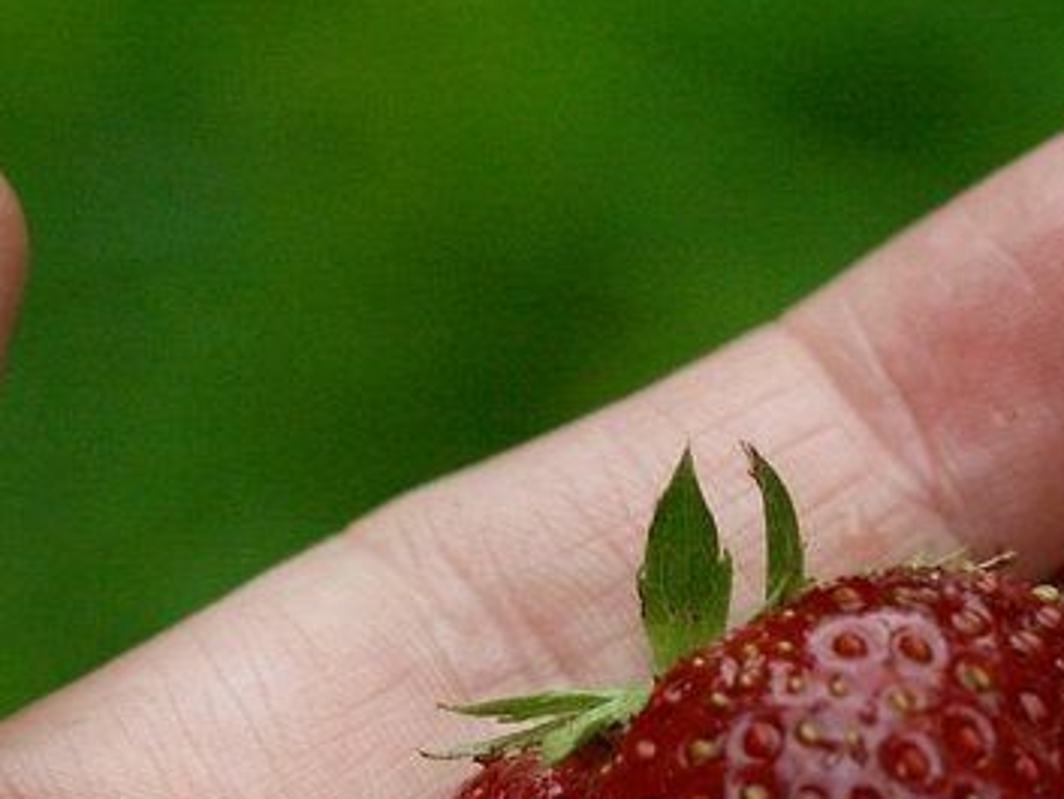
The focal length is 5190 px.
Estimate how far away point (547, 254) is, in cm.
36.8
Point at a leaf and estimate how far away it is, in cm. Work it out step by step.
Pixel: (682, 574)
Edge pixels: (667, 670), (688, 453)
Apparent size = sqrt((688 - 667)**2 + (670 - 453)**2) = 218 px
Real size ~ 1.0 cm
Distance = focal length * real size / apparent size = 5190 * 1.0 / 218 = 23.8 cm
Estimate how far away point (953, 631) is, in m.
0.25
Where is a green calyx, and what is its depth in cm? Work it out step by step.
Pixel: (661, 610)
Edge pixels: (426, 755), (788, 486)
Apparent size = sqrt((788 - 426)**2 + (755 - 486)**2) = 451 px
Real size ~ 2.2 cm
Distance = focal length * real size / apparent size = 5190 * 2.2 / 451 = 25.3 cm
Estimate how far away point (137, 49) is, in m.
0.37
